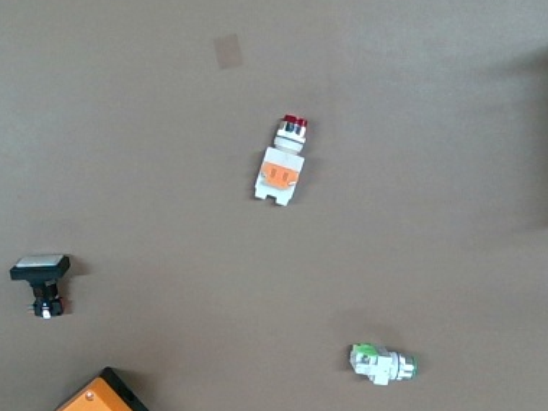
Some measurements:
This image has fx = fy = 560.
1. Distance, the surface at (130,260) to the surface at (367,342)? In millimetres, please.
Straight line: 261 mm.
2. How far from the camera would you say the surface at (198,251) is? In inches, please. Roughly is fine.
The depth is 22 in.
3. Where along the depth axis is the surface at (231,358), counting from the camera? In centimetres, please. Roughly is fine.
Somewhere near 58 cm.
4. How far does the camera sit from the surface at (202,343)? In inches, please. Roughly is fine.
Roughly 23 in.
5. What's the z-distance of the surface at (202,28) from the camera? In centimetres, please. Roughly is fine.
55 cm, roughly.
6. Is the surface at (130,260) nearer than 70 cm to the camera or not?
yes
